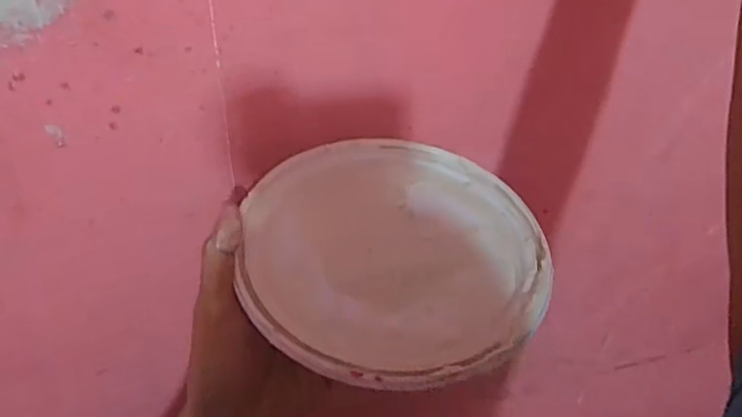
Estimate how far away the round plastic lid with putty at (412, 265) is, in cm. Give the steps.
Edge pixels: (234, 263), (553, 263)
Physical span ≈ 18.4 cm
Span in pixels = 553 − 234 = 319 px
Focal length ≈ 600 px
Distance = focal length × physical span ÷ span in pixels = 600 × 18.4 ÷ 319 = 34.6 cm
